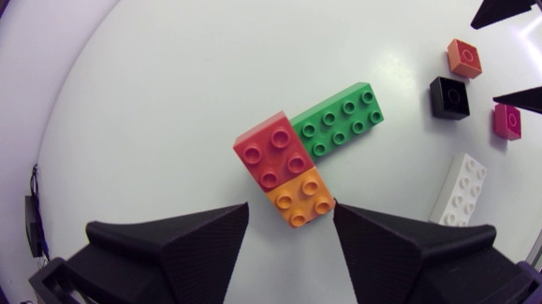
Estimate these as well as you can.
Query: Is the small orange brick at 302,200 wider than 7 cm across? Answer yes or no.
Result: no
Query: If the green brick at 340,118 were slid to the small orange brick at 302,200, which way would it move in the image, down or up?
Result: down
